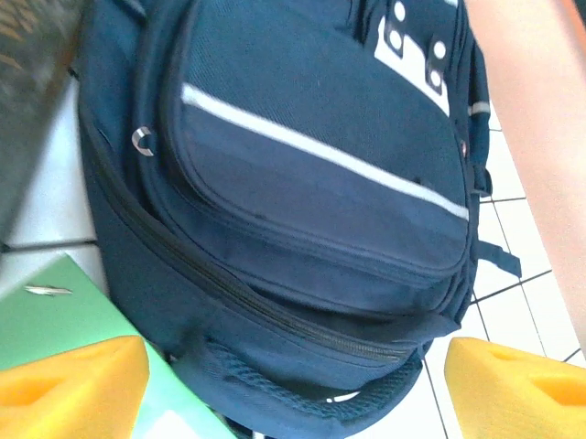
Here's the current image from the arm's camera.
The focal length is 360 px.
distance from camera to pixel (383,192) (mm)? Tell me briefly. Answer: The z-distance from the camera to pixel (383,192) is 242mm.
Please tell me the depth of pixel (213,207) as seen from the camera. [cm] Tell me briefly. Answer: Pixel (213,207) sits 17.7cm from the camera.
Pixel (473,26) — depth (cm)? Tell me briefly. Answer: Seen from the camera, pixel (473,26) lies at a depth of 60.3cm.
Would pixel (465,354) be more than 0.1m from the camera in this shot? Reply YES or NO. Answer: NO
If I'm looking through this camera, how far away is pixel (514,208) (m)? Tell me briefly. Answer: From the viewpoint of this photo, pixel (514,208) is 0.462m away.
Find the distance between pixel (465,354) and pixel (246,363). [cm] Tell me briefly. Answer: The distance separating pixel (465,354) and pixel (246,363) is roughly 10.9cm.
